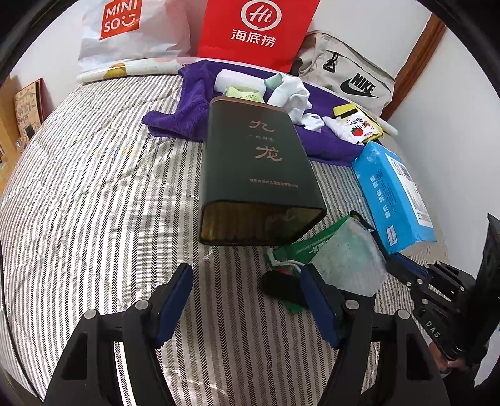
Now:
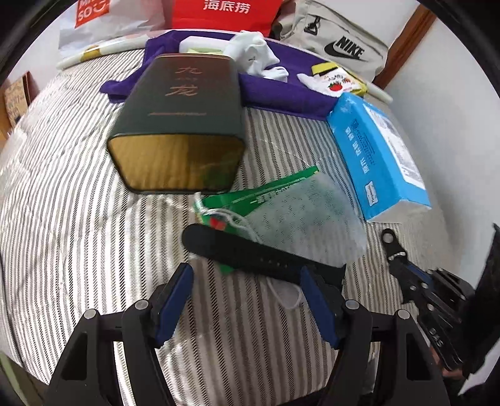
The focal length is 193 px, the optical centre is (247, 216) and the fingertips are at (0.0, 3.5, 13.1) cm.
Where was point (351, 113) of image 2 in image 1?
[376, 163]
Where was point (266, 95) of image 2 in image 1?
[308, 146]
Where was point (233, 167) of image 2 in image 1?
[302, 226]
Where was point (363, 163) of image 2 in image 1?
[385, 209]
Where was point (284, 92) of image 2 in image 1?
[324, 145]
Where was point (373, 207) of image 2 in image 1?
[393, 247]
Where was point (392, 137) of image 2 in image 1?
[408, 183]
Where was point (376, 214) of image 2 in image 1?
[395, 252]
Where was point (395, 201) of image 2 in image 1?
[411, 242]
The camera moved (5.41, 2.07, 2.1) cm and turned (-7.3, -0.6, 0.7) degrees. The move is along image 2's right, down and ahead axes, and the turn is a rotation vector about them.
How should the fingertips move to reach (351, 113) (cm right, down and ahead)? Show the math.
In image 1: (376, 163)
Lens distortion: too large to triangulate
Depth by eye ≈ 17.5 cm
Right of the camera ≈ 12.1 cm
Down from the camera ≈ -12.0 cm
From the fingertips = (right, down, depth) - fingertips = (12.1, -12.0, 17.5) - (0.0, 3.5, 13.1) = (12.1, -15.5, 4.4) cm
Between the fingers? no
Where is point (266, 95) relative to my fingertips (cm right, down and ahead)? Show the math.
In image 1: (308, 146)
Lens distortion: too large to triangulate
Depth by eye ≈ 18.0 cm
Right of the camera ≈ 2.1 cm
Down from the camera ≈ -13.4 cm
From the fingertips = (right, down, depth) - fingertips = (2.1, -13.4, 18.0) - (0.0, 3.5, 13.1) = (2.1, -16.9, 4.9) cm
Between the fingers? no
